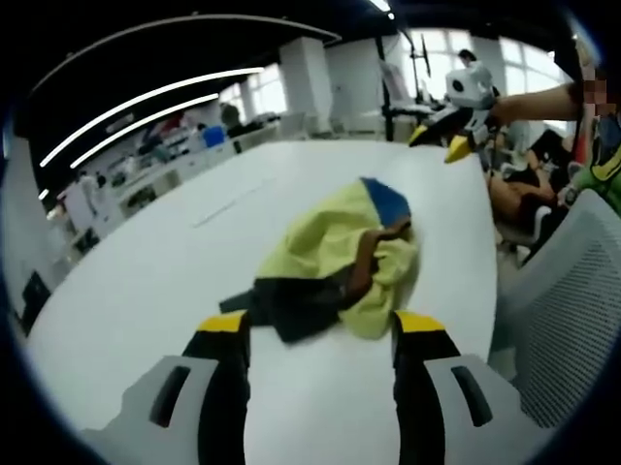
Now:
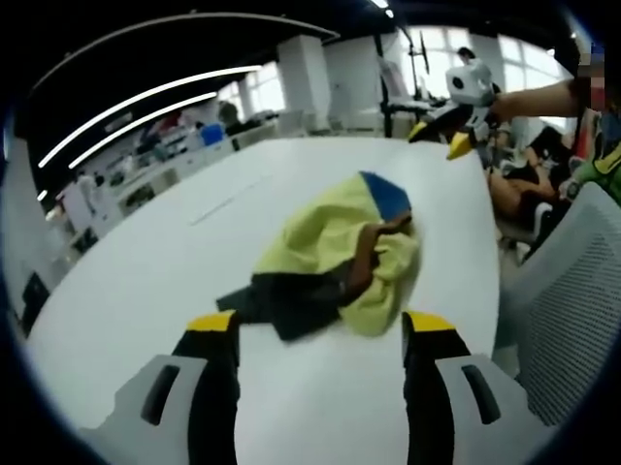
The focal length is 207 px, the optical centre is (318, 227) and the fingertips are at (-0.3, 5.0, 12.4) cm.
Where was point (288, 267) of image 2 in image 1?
[290, 272]
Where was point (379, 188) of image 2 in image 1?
[380, 194]
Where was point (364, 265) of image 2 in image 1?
[364, 270]
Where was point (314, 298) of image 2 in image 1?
[315, 302]
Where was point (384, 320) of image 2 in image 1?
[383, 323]
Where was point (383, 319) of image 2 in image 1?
[382, 322]
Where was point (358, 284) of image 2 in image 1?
[358, 288]
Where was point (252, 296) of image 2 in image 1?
[255, 301]
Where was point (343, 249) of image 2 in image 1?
[343, 254]
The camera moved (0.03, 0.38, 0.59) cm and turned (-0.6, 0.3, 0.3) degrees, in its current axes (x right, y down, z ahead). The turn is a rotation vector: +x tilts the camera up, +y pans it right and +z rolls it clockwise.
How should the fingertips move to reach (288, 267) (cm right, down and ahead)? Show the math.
Same point in image 1: (290, 272)
Lens distortion: small
Without the rotation = (290, 272) rotated by (0.6, -0.3, -0.3) degrees = (289, 270)
Shift in y = 270 - 267 = 3 px, too small to triangulate
Depth: about 19.4 cm
Right of the camera = (x - centre x) * depth / focal length = (288 - 318) * 19.4 / 207 = -2.8 cm
Down from the camera = (y - centre y) * depth / focal length = (267 - 227) * 19.4 / 207 = 3.7 cm
Offset = (right, down, depth) - fingertips = (-2.8, 3.7, 19.4) - (-0.3, 5.0, 12.4) = (-2.5, -1.3, 7.0) cm
Is that point where the fingertips would close? no
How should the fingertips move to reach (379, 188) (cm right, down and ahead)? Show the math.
Same point in image 1: (380, 194)
Lens distortion: small
Without the rotation = (380, 194) rotated by (0.6, -0.3, -0.3) degrees = (379, 192)
Shift in y = 192 - 188 = 4 px, too small to triangulate
Depth: about 27.9 cm
Right of the camera: about 8.6 cm
Down from the camera: about -5.6 cm
Offset = (right, down, depth) - fingertips = (8.6, -5.6, 27.9) - (-0.3, 5.0, 12.4) = (8.9, -10.6, 15.5) cm
Is that point where the fingertips would close? no
